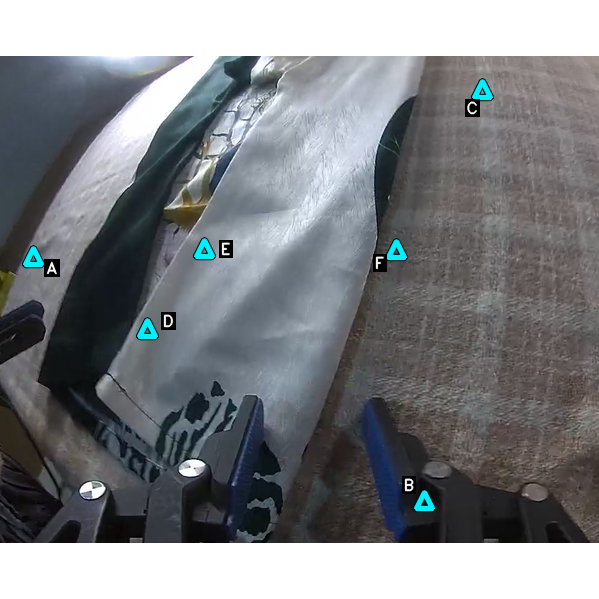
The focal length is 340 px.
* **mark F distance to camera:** 15.1 cm.
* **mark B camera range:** 6.6 cm.
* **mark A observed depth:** 40.7 cm.
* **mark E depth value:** 19.6 cm.
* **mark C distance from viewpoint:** 17.8 cm.
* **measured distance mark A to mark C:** 58.9 cm.
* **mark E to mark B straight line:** 17.4 cm.
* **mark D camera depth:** 18.2 cm.
